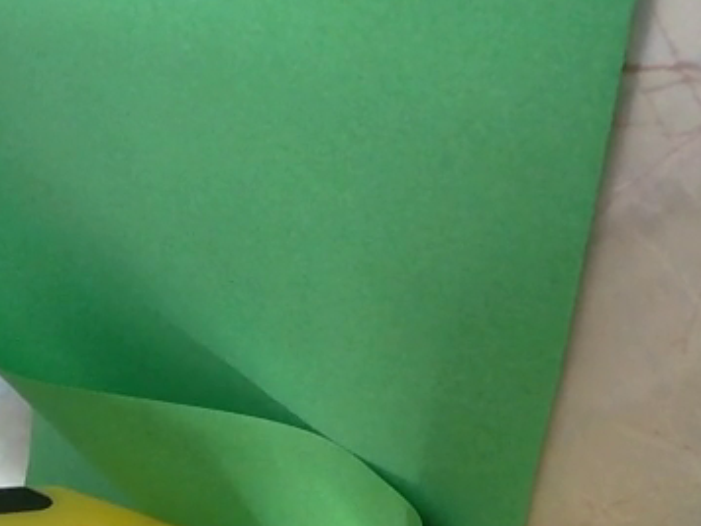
The depth of point <295, 122> is eight centimetres.
The camera's distance to point <313, 462> is greater than its distance to point <330, 73> by two centimetres.
Of point <352, 344> and point <26, 128>, the one nearer the lens is point <352, 344>.
Judging by eye, point <136, 464> is twelve centimetres from the camera.
Looking through the camera, point <342, 189> is about eight centimetres away.
Taking depth into account, point <136, 464> and point <295, 122> are six centimetres apart.
